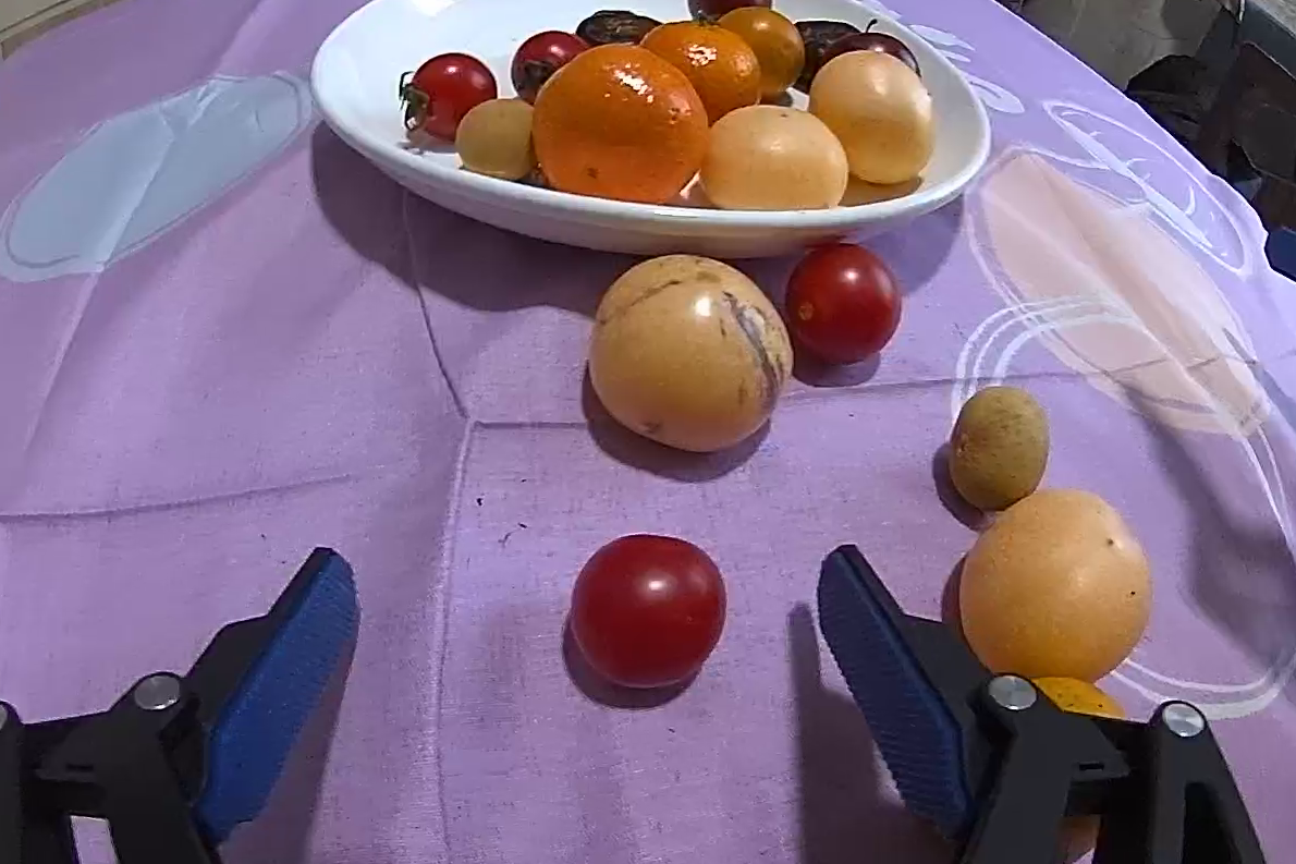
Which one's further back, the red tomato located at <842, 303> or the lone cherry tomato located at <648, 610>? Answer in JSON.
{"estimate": "red tomato"}
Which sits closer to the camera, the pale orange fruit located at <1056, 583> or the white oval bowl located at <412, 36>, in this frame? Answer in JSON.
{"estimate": "pale orange fruit"}
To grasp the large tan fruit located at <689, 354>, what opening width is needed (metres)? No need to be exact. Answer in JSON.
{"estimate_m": 0.04}
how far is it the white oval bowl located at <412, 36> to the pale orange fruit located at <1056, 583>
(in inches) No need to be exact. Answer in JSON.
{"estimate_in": 12}
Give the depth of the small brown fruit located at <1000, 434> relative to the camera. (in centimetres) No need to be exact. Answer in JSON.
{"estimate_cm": 13}
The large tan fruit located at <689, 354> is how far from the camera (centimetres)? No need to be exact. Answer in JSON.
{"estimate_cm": 13}
